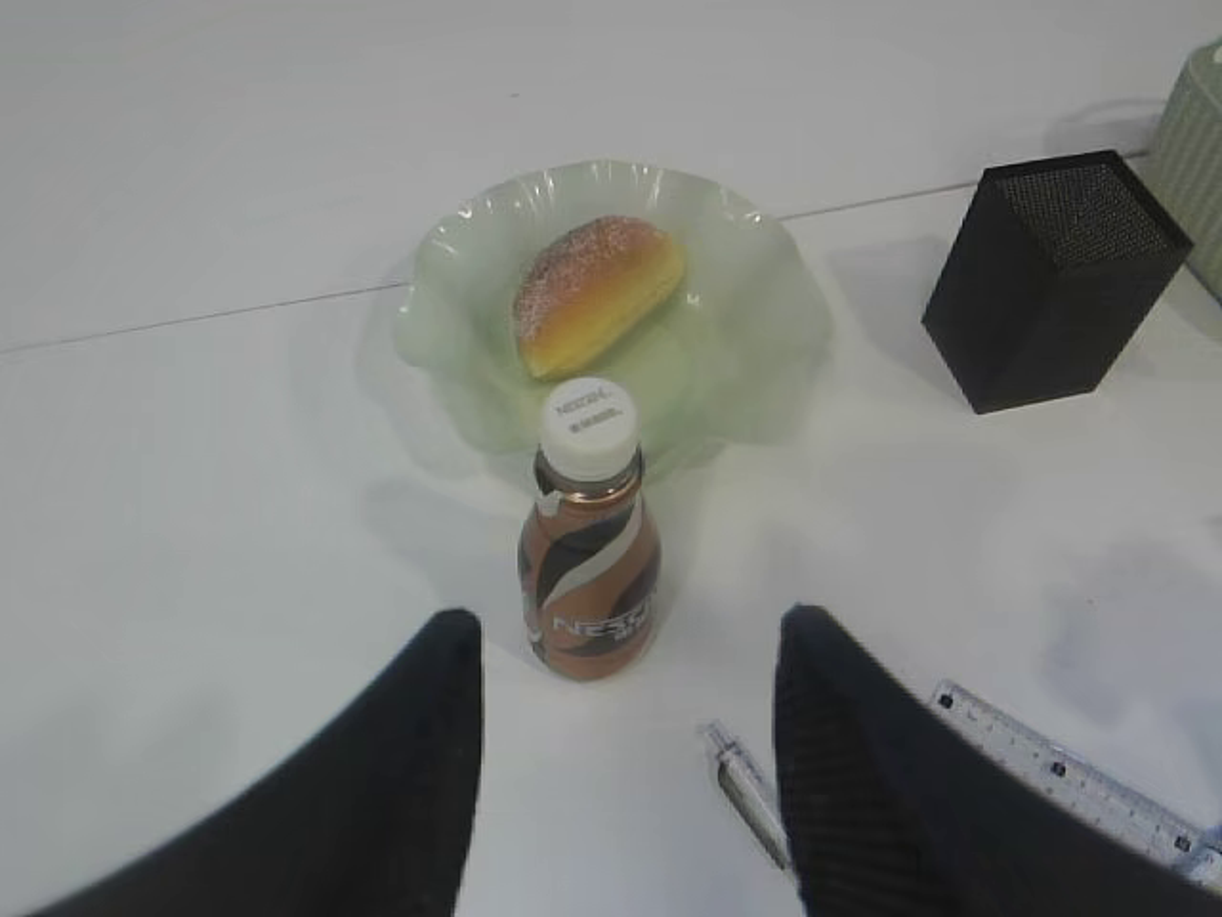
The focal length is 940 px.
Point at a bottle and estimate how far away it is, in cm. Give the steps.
Location: (589, 554)
Opposite edges: (524, 529), (657, 529)
Span in pixels = 657 − 524 = 133 px
True span ≈ 5.0 cm
Distance from the camera = focal length × true span ÷ span in pixels = 940 × 5.0 ÷ 133 = 35.3 cm
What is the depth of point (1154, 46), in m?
0.71
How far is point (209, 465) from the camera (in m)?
0.48
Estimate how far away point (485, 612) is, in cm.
43.5
